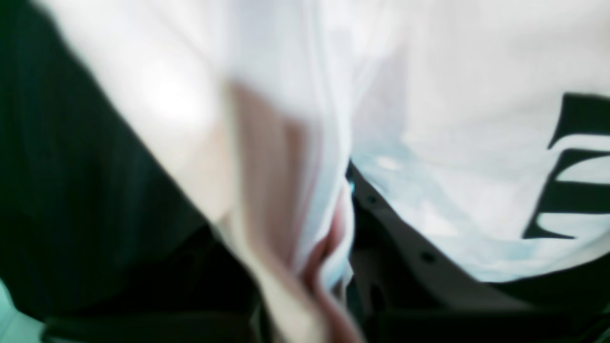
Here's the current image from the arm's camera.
The picture puts the spot at (505, 138) at a depth of 125 millimetres.
The Euclidean distance from the spot at (510, 116) to the spot at (505, 138) measures 11 millimetres.
The picture puts the spot at (510, 116) at a depth of 123 millimetres.
